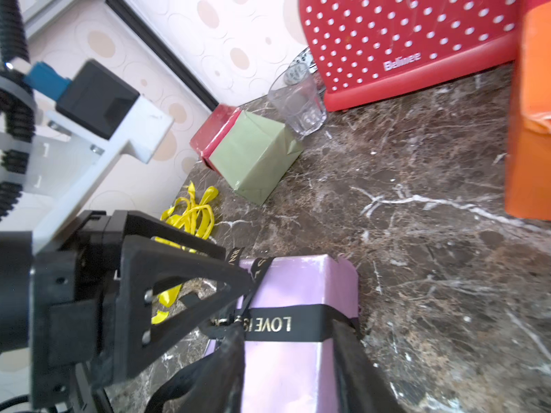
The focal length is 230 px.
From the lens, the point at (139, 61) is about 68 centimeters away.
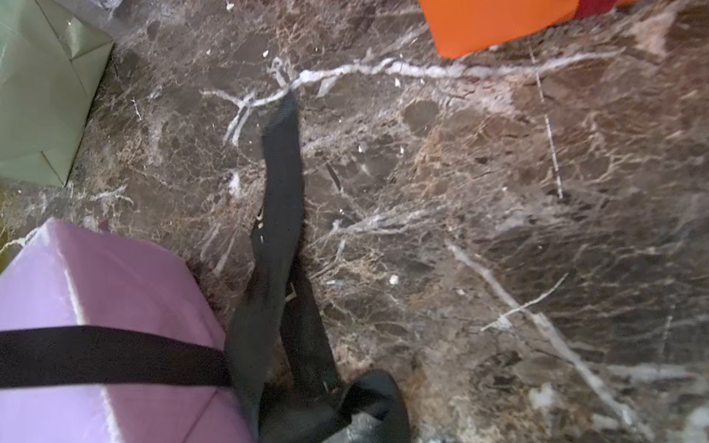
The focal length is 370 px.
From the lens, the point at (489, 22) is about 14 centimeters away.
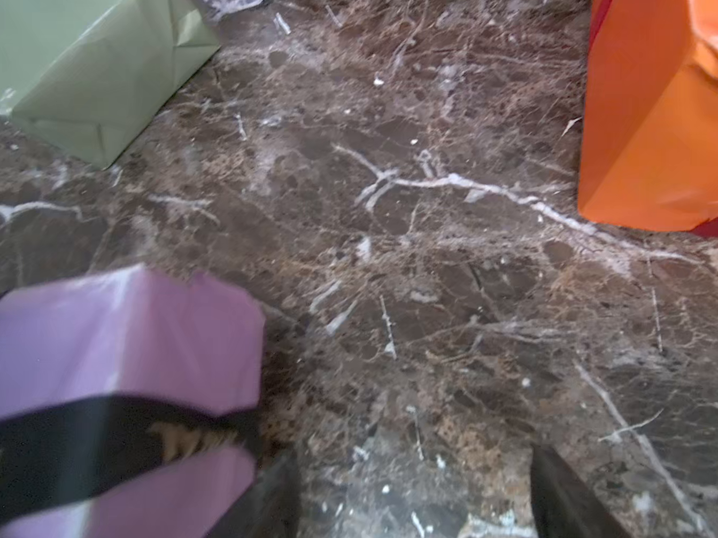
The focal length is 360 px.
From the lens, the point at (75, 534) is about 10 centimeters away.
